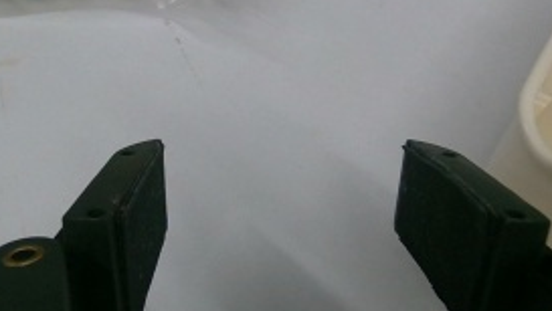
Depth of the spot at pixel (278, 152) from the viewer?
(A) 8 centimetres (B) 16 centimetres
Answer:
B
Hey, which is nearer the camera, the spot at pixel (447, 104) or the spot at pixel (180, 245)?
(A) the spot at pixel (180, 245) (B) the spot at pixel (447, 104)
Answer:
A
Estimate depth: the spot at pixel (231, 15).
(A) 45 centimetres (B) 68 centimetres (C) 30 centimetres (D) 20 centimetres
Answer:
D
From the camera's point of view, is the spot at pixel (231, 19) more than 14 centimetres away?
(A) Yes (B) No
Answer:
A
